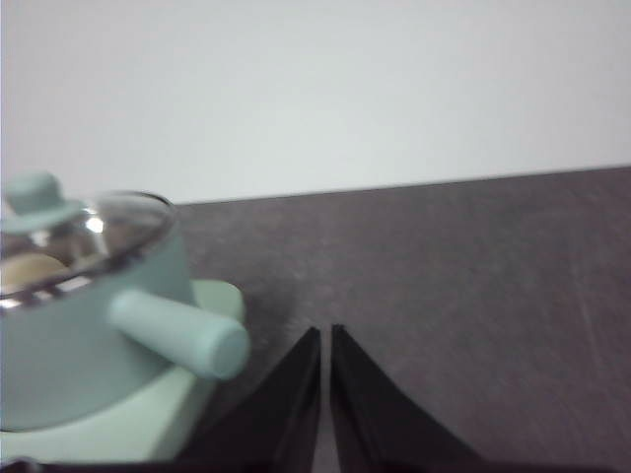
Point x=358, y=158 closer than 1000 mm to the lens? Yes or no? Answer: yes
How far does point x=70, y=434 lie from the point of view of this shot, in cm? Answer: about 25.4 cm
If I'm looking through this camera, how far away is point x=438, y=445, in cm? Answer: about 7.0 cm
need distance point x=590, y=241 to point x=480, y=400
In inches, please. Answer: about 11.0 in
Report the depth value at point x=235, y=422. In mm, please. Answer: about 77 mm
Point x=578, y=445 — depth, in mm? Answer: about 269 mm
